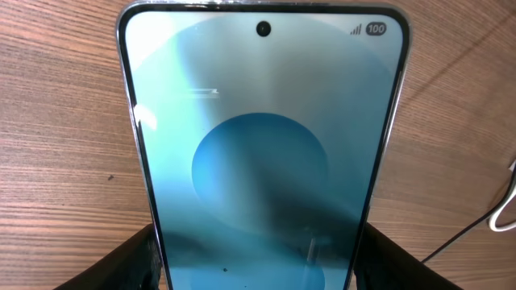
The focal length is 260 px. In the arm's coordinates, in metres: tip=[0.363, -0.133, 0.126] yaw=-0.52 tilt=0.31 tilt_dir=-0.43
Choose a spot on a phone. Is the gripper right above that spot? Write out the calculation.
Phone: pixel (264, 80)
Spot straight below the gripper: (256, 237)
Offset right in the image ≈ 0.002 m
Offset up in the image ≈ 0.057 m
Image right, in the arm's axes = (cos(yaw), sin(yaw)) = (cos(-0.52), sin(-0.52)) = (0.868, -0.497)
Image up, in the arm's axes = (-sin(yaw), cos(yaw)) = (0.497, 0.868)
Move = offset right × image right + offset up × image up = 0.002 × (0.868, -0.497) + 0.057 × (0.497, 0.868) = (0.030, 0.048) m
Goal = tip + move = (0.363, -0.133) + (0.030, 0.048) = (0.393, -0.085) m
Distance to move = √(0.030² + 0.048²) = 0.057 m
Lined up (within 0.02 m)? 0.057 ≥ 0.02, so no
